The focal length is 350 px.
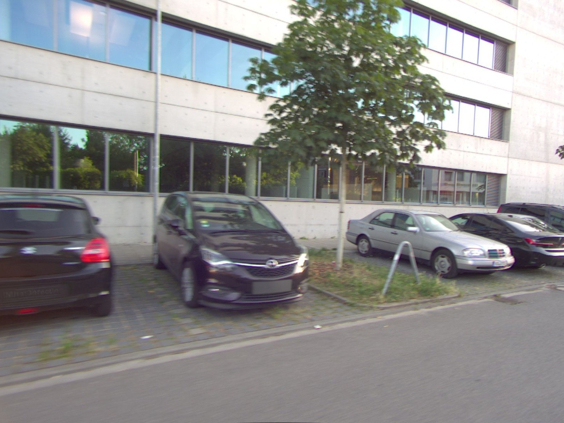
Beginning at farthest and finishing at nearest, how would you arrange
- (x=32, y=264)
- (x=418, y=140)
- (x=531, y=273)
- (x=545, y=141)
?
(x=545, y=141) → (x=531, y=273) → (x=418, y=140) → (x=32, y=264)

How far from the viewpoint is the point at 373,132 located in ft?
25.1

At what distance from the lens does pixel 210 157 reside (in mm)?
16532

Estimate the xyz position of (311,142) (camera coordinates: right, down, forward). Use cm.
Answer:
(61, -137, 717)

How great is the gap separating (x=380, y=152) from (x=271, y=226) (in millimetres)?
2745

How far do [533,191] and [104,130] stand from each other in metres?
22.9

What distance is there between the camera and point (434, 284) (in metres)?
6.36

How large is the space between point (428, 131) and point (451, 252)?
265 cm

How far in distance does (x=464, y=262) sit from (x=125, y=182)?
26.4 metres

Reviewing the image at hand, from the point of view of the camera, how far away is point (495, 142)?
62.3 feet

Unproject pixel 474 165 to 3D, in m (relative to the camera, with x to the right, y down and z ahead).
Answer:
(10.13, -2.32, 18.27)

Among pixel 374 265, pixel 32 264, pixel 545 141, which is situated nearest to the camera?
pixel 32 264

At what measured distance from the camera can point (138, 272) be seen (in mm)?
6909

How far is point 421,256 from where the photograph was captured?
27.2 ft

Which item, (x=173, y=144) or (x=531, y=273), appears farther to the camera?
(x=173, y=144)

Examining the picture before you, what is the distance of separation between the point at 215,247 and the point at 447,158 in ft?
52.2

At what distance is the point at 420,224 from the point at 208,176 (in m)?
10.1

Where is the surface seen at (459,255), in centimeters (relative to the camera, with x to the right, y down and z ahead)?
(383, 90, 747)

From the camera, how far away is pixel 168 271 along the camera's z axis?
7016 millimetres

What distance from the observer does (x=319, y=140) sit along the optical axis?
6.39 m

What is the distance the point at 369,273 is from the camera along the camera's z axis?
7178 mm

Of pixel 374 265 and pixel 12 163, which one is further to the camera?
pixel 12 163
